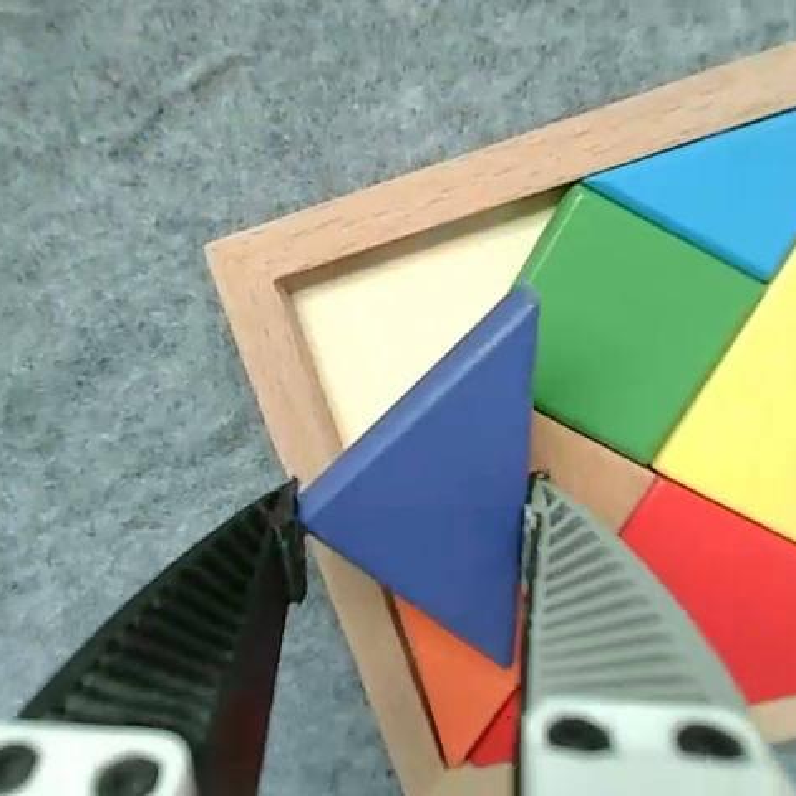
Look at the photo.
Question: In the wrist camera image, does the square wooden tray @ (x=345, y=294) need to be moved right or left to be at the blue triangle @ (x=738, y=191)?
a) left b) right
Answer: b) right

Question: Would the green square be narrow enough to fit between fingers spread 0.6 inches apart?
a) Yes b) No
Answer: b) No

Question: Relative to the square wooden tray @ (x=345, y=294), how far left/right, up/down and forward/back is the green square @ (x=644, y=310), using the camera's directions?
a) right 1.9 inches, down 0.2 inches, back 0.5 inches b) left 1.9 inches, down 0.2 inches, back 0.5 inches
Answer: a) right 1.9 inches, down 0.2 inches, back 0.5 inches

